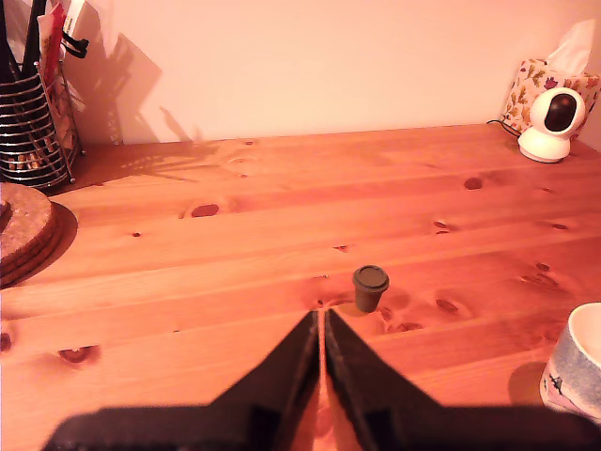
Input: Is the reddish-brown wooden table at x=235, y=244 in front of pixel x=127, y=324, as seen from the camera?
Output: no
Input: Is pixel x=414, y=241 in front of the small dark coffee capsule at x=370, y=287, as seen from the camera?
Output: no
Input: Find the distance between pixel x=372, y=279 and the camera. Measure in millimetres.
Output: 425 mm
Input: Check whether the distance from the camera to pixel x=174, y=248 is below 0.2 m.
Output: no
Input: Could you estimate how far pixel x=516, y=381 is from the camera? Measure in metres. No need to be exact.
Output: 0.38 m
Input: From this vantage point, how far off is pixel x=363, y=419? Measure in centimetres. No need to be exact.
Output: 7 cm
